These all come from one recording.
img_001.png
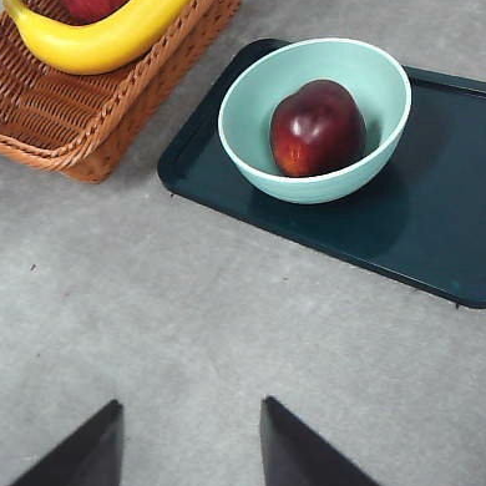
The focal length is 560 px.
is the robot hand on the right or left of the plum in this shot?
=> Left
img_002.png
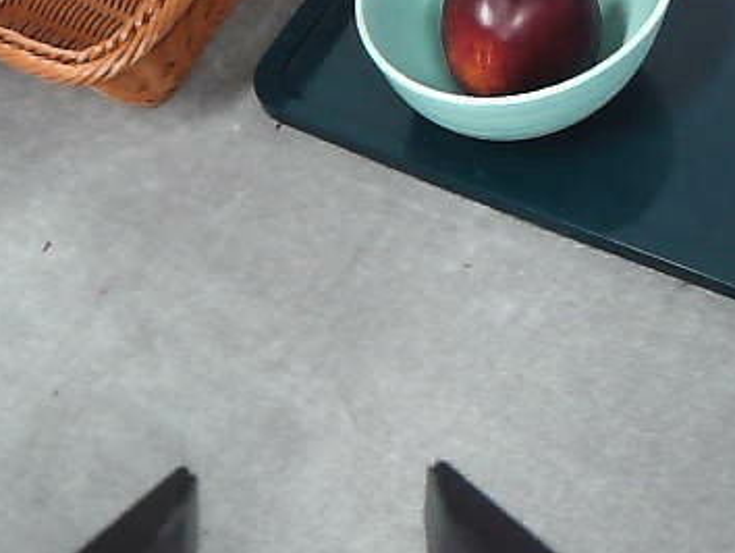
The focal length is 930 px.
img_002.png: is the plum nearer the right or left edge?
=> Right
